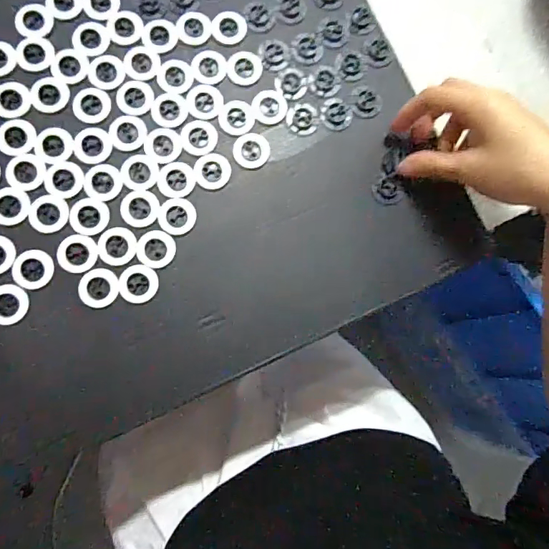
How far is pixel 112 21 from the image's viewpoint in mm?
376

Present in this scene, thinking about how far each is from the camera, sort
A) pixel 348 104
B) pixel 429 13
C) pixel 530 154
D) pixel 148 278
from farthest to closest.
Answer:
pixel 429 13 → pixel 348 104 → pixel 148 278 → pixel 530 154

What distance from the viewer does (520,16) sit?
1.398ft

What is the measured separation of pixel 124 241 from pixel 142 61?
0.150 m

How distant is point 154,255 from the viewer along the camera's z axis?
350 mm

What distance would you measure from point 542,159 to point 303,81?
19.4 cm

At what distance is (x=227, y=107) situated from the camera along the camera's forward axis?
1.224 feet

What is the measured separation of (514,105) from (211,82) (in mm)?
228

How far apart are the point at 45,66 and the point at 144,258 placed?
6.94 inches

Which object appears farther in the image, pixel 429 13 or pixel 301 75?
pixel 429 13

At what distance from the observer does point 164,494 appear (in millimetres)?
484

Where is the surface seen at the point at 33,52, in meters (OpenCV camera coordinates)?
(-0.193, -0.178, 0.367)

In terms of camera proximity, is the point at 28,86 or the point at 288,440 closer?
the point at 28,86

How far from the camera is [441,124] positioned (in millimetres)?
385

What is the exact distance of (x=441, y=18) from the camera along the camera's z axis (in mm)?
426

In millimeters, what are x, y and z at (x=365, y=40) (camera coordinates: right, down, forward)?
(78, -201, 396)

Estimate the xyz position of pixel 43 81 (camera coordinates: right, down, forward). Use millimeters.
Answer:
(-184, -153, 364)

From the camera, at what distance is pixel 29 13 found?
371 mm

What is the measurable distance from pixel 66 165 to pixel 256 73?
0.171 metres

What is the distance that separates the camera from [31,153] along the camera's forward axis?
0.354 m

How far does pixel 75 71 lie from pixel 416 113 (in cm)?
27.3

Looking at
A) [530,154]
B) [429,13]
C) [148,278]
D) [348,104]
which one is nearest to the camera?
[530,154]

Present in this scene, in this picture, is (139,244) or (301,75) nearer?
(139,244)
